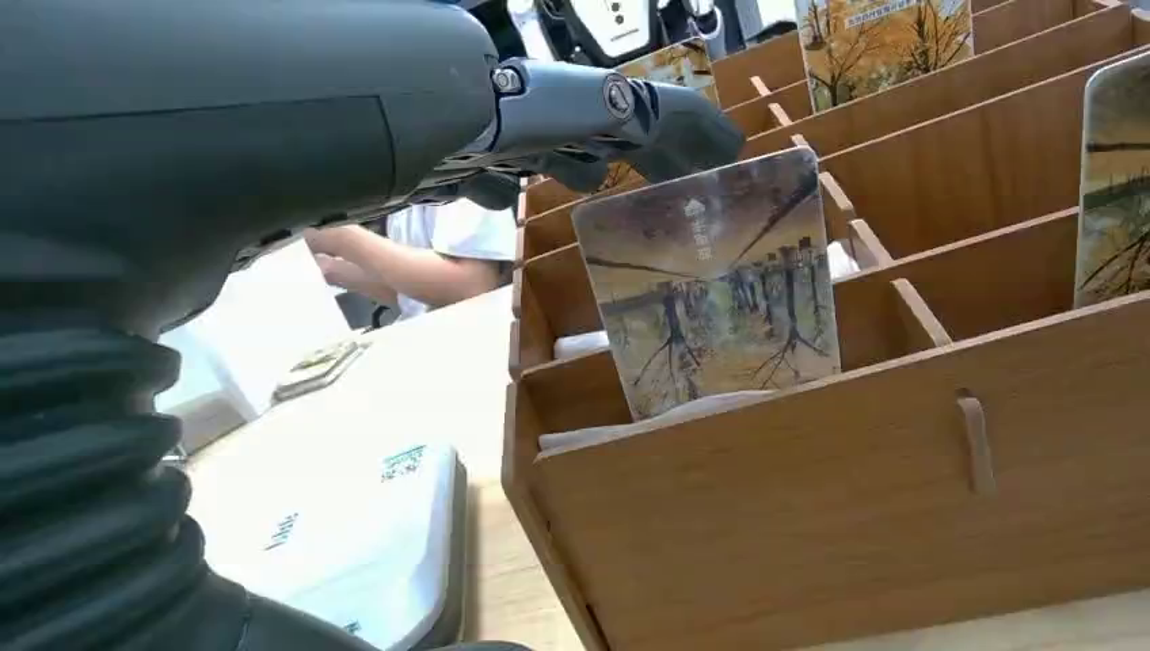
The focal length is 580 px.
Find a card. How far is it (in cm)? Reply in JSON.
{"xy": [704, 244], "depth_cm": 12.2}
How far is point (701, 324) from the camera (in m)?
0.131
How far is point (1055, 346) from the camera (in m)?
0.106
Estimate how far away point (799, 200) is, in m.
0.116
